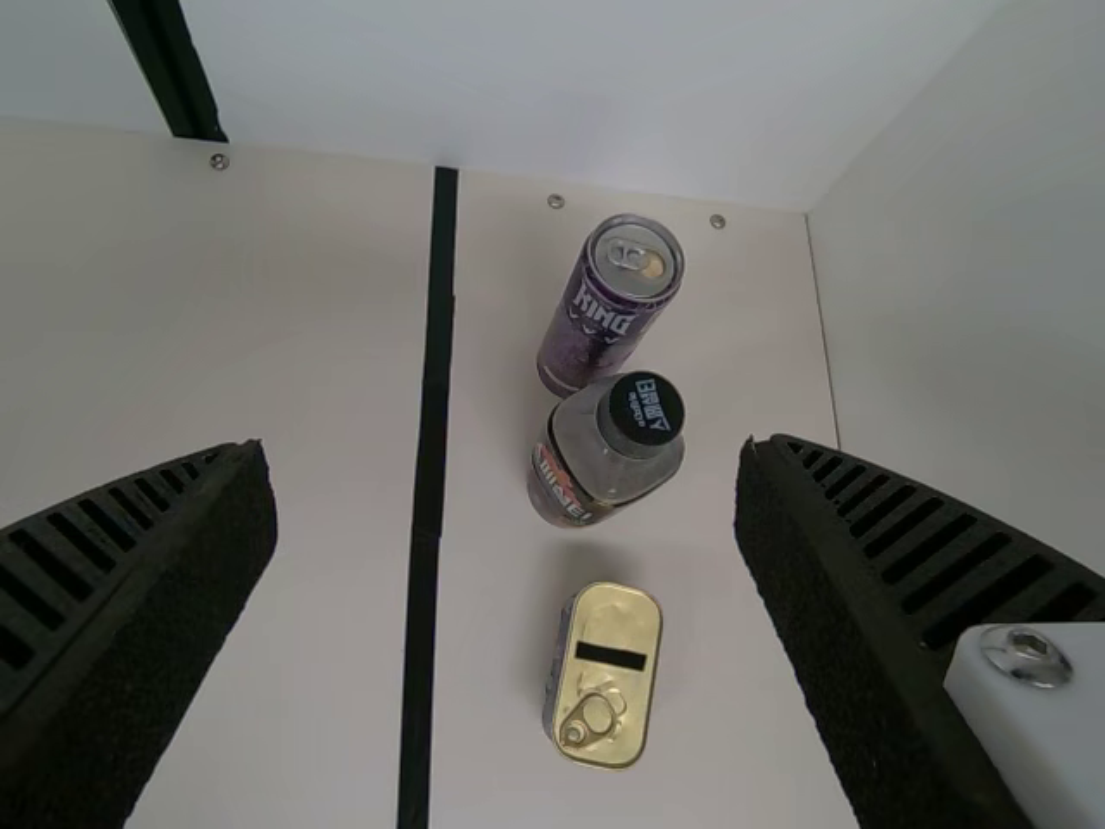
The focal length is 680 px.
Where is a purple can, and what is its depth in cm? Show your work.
Pixel: (608, 308)
Endpoints: (568, 279), (642, 336)
Size in the image = sqrt((642 - 568)^2 + (336 - 279)^2) = 93 px
Real size ≈ 5.4 cm
Distance from the camera = focal length * real size / size in the image = 680 * 5.4 / 93 = 39.5 cm
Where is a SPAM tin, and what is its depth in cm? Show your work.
Pixel: (605, 674)
Endpoints: (589, 763), (615, 584)
Size in the image = sqrt((615 - 589)^2 + (763 - 584)^2) = 181 px
Real size ≈ 10.0 cm
Distance from the camera = focal length * real size / size in the image = 680 * 10.0 / 181 = 37.6 cm
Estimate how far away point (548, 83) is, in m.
0.463
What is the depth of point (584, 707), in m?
0.387
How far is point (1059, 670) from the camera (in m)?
0.057
